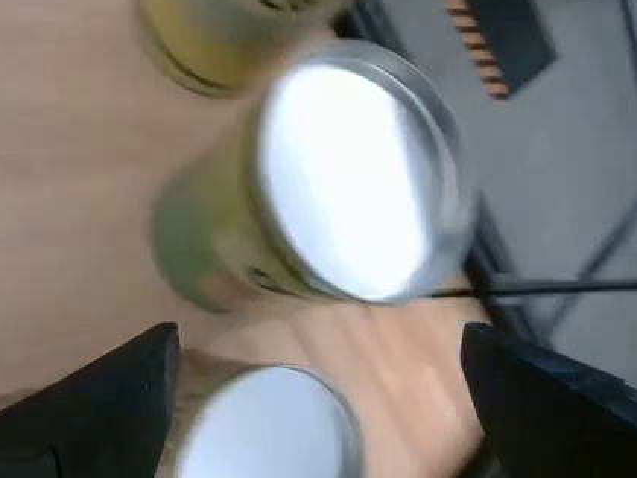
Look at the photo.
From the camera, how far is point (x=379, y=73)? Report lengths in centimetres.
approximately 14.1 centimetres
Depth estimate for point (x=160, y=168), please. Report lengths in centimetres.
approximately 20.2 centimetres
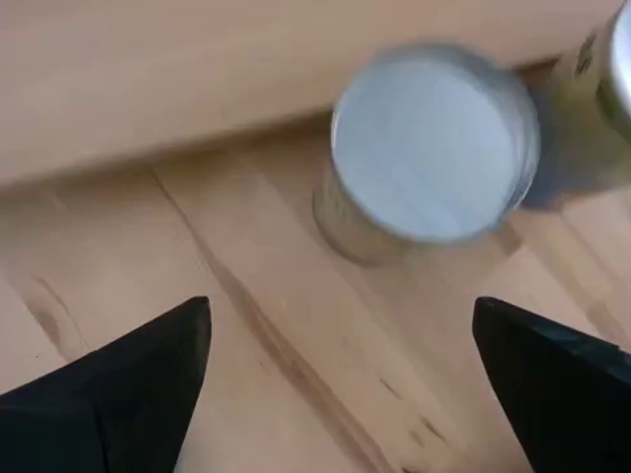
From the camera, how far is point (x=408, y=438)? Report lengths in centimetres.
approximately 21.6 centimetres
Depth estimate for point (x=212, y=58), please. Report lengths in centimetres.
approximately 19.3 centimetres
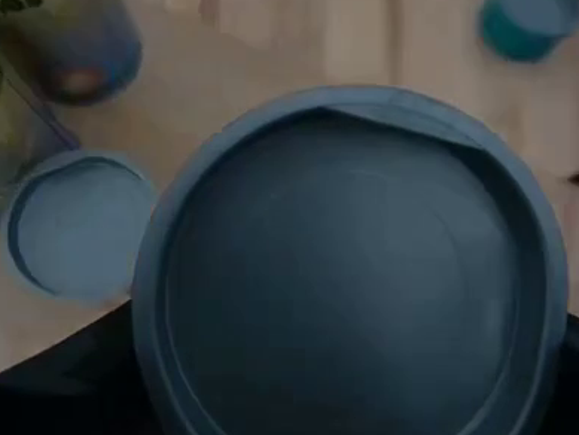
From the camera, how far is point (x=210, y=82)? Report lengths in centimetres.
approximately 27.7 centimetres
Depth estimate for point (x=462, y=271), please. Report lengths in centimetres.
approximately 7.5 centimetres
